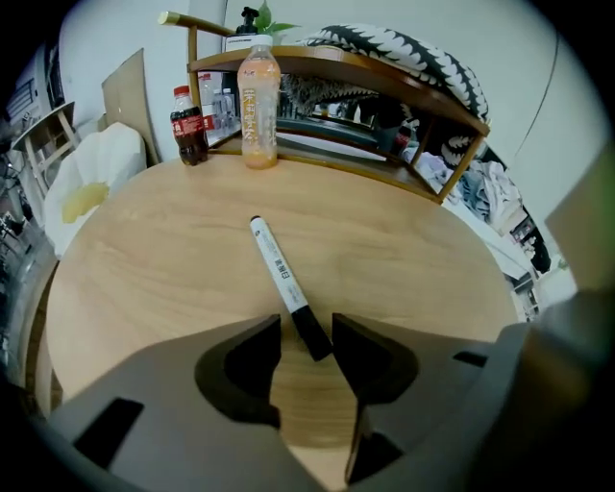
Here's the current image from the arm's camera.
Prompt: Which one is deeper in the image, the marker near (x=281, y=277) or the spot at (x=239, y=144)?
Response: the spot at (x=239, y=144)

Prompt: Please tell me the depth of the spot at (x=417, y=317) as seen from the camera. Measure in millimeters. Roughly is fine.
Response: 123 millimetres

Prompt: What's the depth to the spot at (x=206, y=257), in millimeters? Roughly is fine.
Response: 131 millimetres

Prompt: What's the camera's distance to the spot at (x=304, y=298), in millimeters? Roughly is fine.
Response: 112 millimetres

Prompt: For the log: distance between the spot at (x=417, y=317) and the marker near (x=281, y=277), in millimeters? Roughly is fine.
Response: 146 millimetres

